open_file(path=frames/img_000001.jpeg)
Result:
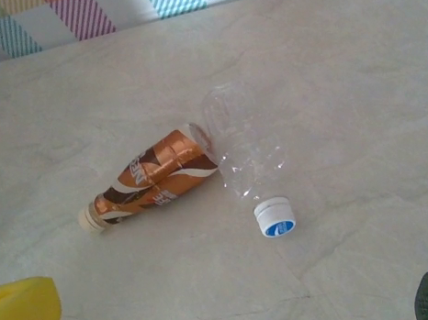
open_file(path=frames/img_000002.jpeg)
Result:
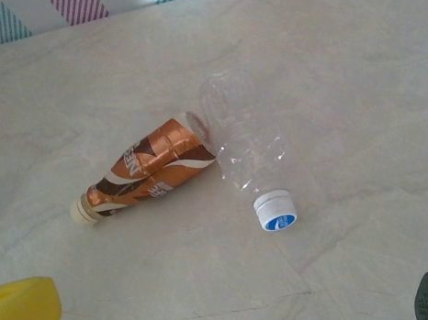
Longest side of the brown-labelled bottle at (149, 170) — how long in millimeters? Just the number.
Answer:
163
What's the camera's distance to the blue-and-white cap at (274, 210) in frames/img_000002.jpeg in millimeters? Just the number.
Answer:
282
